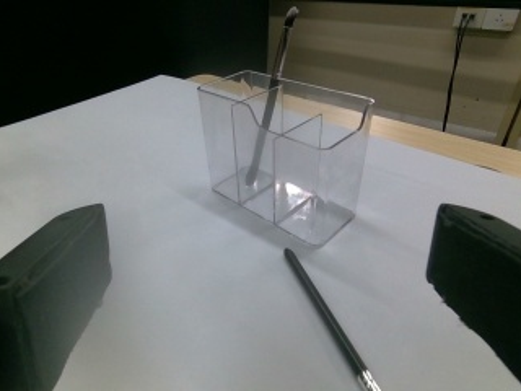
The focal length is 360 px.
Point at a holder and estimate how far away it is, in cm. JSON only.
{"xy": [287, 165], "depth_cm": 24.8}
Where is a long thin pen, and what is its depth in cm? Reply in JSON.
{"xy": [354, 359], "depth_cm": 19.0}
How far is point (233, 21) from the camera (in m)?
1.20
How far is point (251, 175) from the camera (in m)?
0.28
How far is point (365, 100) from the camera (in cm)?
24.4
